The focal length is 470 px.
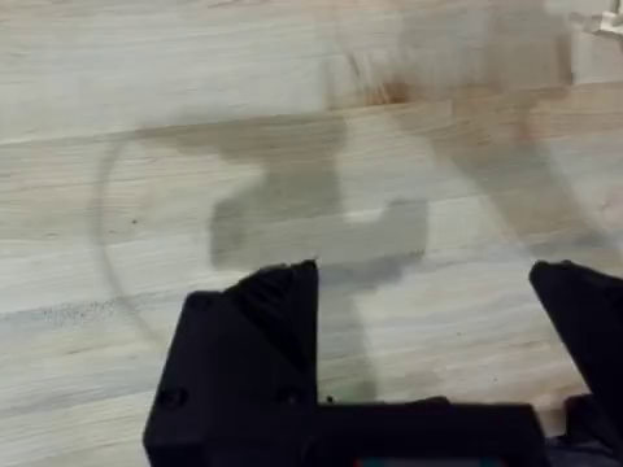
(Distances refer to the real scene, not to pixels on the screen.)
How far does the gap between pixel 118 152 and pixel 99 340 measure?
165 mm

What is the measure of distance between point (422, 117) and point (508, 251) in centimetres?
15.6

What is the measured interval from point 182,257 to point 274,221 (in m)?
0.09

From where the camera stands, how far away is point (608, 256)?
0.48m

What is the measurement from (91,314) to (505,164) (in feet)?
1.32

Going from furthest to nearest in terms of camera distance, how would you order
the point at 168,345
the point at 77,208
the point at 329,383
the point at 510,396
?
the point at 510,396 → the point at 329,383 → the point at 168,345 → the point at 77,208

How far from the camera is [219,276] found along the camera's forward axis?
16.71 inches

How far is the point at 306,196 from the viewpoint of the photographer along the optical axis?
42.5 centimetres

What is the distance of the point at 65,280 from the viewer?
0.41 m

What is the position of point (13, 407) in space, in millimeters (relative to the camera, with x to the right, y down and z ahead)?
(-261, 153, 416)

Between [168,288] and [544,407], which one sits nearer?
[168,288]

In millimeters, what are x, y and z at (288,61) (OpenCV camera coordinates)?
(-19, -147, 406)

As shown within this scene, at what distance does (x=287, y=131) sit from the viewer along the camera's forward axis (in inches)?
16.31

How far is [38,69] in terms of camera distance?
38.0cm

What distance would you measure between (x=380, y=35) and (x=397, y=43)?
1.7 centimetres

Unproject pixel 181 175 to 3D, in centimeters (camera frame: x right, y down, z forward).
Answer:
(-11.2, -4.9, 40.7)

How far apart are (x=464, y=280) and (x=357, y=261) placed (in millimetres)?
109

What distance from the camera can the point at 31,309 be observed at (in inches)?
16.00

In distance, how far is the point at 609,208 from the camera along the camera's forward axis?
0.47m

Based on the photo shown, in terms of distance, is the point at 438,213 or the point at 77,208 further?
the point at 438,213

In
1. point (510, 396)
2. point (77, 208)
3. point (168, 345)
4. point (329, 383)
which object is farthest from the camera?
point (510, 396)

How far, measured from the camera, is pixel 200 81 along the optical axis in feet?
1.31

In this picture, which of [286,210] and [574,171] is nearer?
[286,210]
